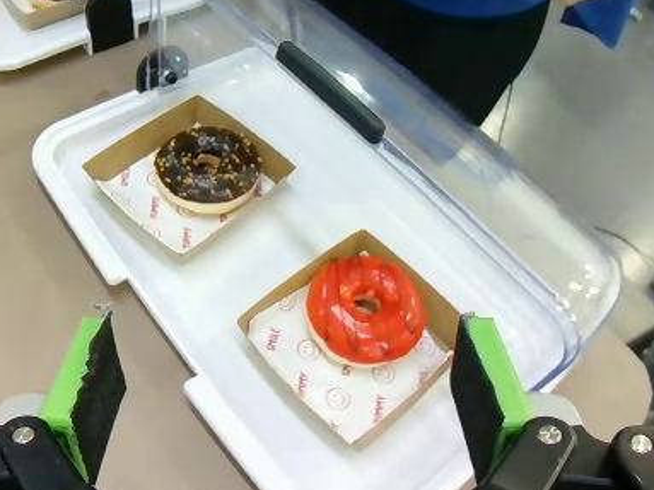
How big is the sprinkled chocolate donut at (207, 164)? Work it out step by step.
Actual size ≈ 9.2 cm
Edge pixels: (156, 169), (260, 169)
Size in the image = 260 - 156 = 104 px
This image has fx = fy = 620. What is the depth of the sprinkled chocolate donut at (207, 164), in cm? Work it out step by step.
Depth = focal length × actual size / size in the image = 620 × 9.2 / 104 = 54.8 cm
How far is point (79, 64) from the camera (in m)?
0.655
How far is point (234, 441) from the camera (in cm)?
39.1
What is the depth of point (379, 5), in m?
0.879
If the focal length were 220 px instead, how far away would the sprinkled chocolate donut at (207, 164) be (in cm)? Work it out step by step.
Depth = focal length × actual size / size in the image = 220 × 9.2 / 104 = 19.5 cm
